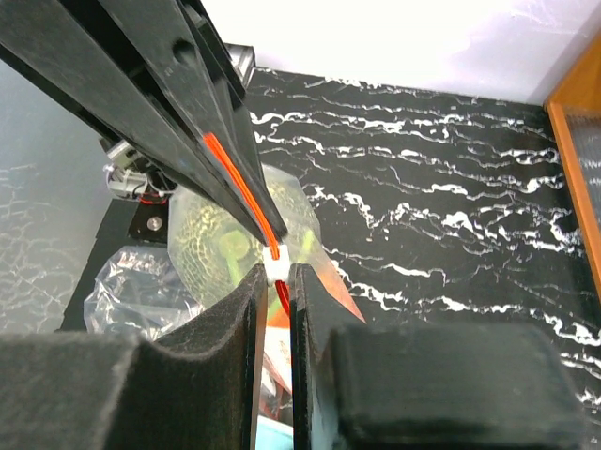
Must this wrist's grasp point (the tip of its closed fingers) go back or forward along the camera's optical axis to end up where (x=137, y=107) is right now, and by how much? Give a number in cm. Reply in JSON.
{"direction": "back", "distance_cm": 1.9}

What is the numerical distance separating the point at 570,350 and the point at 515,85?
0.441m

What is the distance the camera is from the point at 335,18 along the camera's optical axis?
23.49 inches

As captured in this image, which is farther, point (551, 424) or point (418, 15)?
point (418, 15)

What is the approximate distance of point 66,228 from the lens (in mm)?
505

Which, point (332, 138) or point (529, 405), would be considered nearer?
point (529, 405)

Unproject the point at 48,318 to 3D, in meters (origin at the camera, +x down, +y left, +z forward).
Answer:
(0.110, 0.309, 0.446)

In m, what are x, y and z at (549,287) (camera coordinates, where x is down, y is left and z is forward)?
(0.077, -0.323, 0.475)

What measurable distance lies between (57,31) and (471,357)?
0.139 meters

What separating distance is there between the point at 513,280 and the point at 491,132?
0.257 metres

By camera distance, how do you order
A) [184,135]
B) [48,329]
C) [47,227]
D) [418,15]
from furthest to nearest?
1. [418,15]
2. [47,227]
3. [48,329]
4. [184,135]

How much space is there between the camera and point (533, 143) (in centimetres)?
58.9

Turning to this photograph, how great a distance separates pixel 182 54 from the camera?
5.13 inches

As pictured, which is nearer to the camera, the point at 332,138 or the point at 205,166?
the point at 205,166

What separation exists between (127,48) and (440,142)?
1.780 feet

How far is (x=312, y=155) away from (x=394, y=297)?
0.813ft

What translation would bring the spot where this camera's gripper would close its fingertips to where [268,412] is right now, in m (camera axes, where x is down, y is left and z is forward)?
(0.172, 0.026, 0.228)

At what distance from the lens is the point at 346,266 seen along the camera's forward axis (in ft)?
1.587

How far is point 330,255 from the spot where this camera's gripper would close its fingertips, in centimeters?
34.5

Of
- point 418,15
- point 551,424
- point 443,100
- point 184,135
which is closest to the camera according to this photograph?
point 551,424

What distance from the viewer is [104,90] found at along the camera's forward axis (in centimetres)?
12.5

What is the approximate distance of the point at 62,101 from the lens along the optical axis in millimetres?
139

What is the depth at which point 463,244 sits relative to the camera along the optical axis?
0.502 metres

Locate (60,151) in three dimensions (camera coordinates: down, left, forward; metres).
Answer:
(-0.120, 0.375, 0.569)

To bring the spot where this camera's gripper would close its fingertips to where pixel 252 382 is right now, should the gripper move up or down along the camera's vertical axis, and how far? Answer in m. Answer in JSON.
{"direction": "down", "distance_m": 0.020}

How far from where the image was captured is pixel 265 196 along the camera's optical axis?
6.00 inches

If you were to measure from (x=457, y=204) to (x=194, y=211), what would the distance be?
418 millimetres
